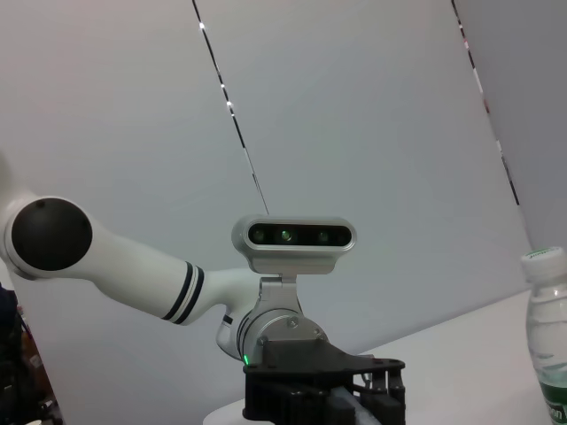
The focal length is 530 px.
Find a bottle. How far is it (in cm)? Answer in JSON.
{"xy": [549, 336], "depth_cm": 40.0}
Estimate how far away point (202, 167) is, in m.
0.823
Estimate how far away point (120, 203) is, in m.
0.806
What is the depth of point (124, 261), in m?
0.474
